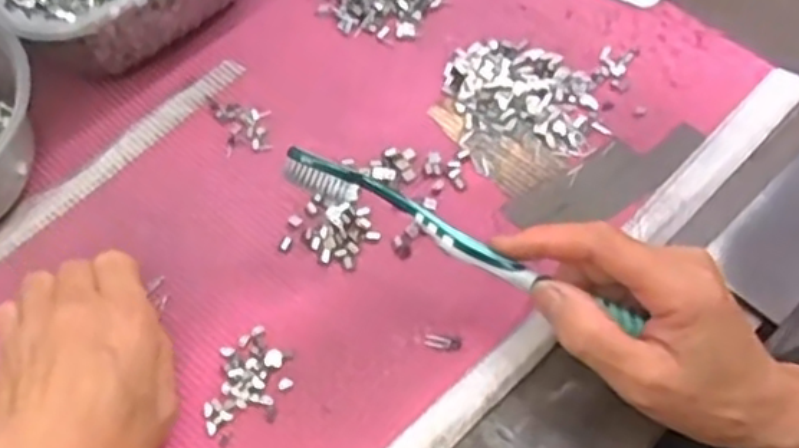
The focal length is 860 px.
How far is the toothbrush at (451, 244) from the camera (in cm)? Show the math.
Opposite edges: (286, 155), (645, 328)
True size across the view ≈ 17.3 cm
Size in pixels = sqrt((645 - 286)^2 + (328 - 155)^2) = 399 px
Depth = focal length * true size / size in pixels = 860 * 17.3 / 399 = 37.3 cm
